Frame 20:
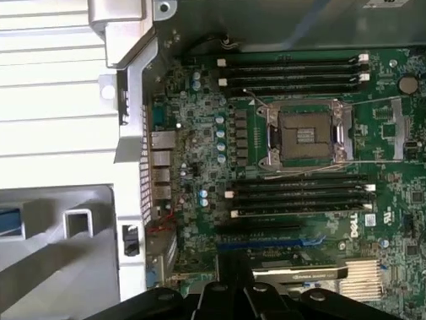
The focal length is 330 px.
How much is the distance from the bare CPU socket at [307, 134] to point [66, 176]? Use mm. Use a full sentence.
As the crow flies, the bare CPU socket at [307, 134] to point [66, 176] is 272 millimetres.
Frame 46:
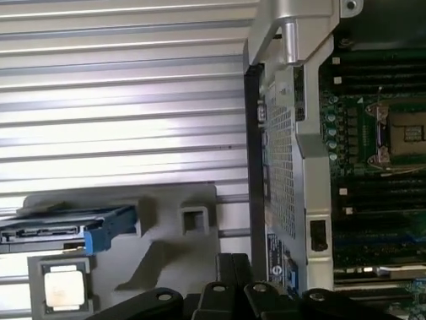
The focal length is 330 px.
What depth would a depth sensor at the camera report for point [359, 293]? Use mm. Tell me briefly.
The camera is separated from point [359, 293] by 364 millimetres.
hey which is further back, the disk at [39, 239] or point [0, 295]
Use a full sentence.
Of the disk at [39, 239] and point [0, 295], the one sitting further away is point [0, 295].
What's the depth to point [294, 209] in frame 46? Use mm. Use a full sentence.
From where the picture was taken, point [294, 209] in frame 46 is about 233 millimetres away.
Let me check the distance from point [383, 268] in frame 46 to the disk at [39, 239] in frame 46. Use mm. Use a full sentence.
Measured point to point, point [383, 268] in frame 46 and the disk at [39, 239] in frame 46 are 285 millimetres apart.
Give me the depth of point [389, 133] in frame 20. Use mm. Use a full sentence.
In camera coordinates, point [389, 133] in frame 20 has a depth of 363 millimetres.
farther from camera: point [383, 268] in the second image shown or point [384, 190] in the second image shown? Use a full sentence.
Measured from the camera, the farther of point [383, 268] in the second image shown and point [384, 190] in the second image shown is point [384, 190] in the second image shown.
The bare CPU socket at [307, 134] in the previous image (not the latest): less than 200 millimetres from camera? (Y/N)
N
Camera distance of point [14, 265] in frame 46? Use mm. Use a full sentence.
The distance from the camera to point [14, 265] in frame 46 is 373 millimetres.
